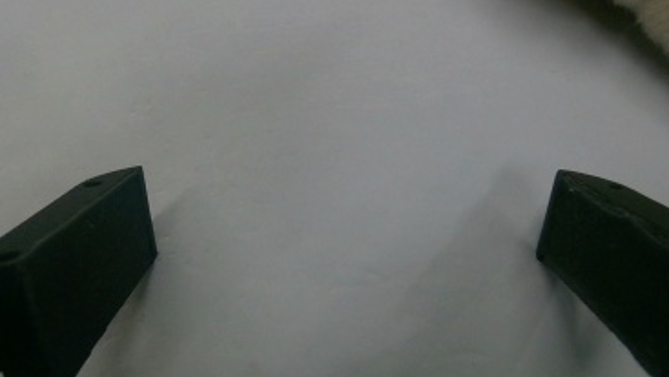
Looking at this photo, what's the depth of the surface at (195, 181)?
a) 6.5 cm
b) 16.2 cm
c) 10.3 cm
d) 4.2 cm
c
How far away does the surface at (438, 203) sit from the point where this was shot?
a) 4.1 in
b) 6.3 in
a
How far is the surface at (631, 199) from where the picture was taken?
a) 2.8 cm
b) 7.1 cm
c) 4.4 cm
b
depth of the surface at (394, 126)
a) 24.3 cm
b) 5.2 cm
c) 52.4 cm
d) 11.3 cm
d
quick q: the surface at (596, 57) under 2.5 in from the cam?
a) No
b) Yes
a
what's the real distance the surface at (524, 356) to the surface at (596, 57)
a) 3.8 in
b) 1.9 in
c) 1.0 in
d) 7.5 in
a
